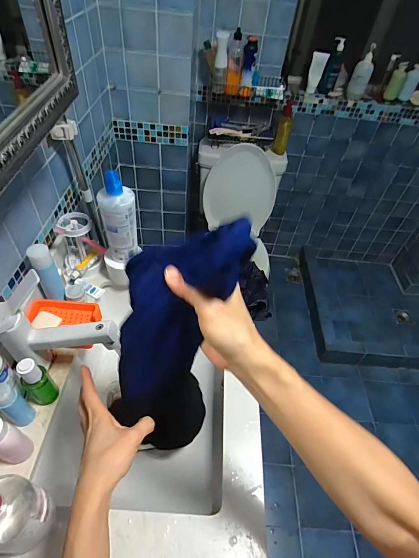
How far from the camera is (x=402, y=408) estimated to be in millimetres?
1478

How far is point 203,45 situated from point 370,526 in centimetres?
153.1

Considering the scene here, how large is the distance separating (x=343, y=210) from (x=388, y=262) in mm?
551

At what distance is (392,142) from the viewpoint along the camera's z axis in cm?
151.4

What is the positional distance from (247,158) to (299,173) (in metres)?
0.44

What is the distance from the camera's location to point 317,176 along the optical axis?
5.485ft

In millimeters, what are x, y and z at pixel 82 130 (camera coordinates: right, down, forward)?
(-344, -401, 848)

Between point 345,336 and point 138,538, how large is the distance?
1.47 m

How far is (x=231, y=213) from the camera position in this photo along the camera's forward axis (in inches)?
60.14

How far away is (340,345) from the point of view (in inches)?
61.88

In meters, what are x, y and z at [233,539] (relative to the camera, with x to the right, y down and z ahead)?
(0.034, 0.374, 0.450)

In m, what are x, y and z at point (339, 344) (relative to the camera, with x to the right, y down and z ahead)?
(0.652, 0.331, 1.571)

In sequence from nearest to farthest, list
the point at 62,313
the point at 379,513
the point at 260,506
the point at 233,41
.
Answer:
the point at 379,513 → the point at 260,506 → the point at 62,313 → the point at 233,41

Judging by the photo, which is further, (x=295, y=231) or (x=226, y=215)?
(x=295, y=231)

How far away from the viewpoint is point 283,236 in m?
1.99

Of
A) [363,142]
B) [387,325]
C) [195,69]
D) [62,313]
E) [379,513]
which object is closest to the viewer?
[379,513]

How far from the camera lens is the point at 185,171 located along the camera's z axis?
120.9 cm

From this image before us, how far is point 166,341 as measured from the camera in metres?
0.31

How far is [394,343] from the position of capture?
168.1 cm

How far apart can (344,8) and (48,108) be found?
4.923ft

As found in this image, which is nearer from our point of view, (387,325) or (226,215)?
(226,215)

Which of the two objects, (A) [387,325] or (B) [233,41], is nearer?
(B) [233,41]

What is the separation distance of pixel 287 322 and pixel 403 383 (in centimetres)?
66.4
